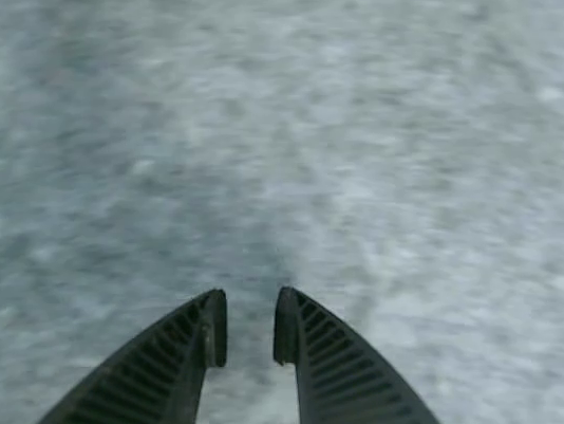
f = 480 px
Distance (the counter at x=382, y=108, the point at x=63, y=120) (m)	0.089
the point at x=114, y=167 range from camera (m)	0.134
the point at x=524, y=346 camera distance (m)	0.130
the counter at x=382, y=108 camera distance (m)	0.133
